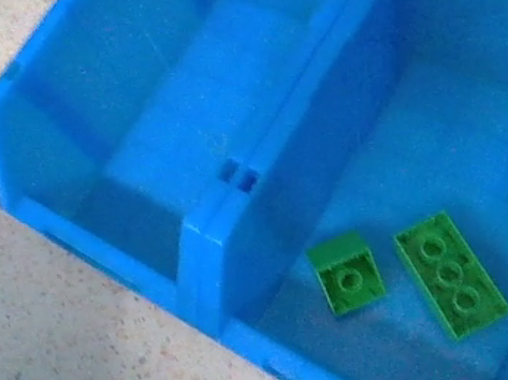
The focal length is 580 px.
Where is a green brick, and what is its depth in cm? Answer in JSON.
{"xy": [461, 292], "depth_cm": 29.8}
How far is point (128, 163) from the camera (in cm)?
40.2
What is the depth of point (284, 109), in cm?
26.1
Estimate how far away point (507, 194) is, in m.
0.330
